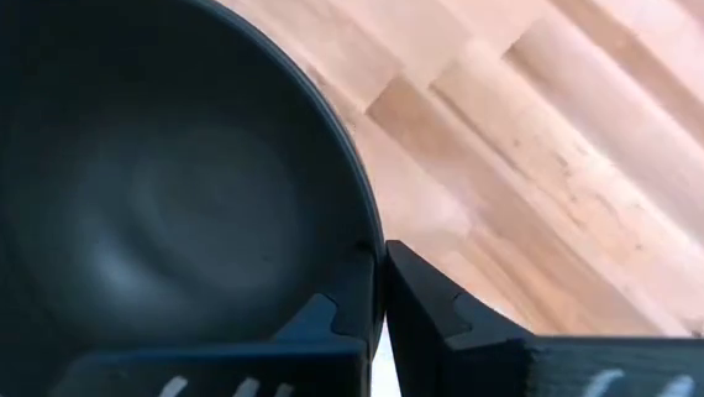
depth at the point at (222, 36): 11 centimetres
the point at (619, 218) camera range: 28 centimetres
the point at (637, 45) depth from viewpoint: 25 centimetres
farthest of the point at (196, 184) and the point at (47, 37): the point at (196, 184)
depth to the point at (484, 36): 26 centimetres
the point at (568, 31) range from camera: 26 centimetres
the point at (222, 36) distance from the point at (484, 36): 21 centimetres
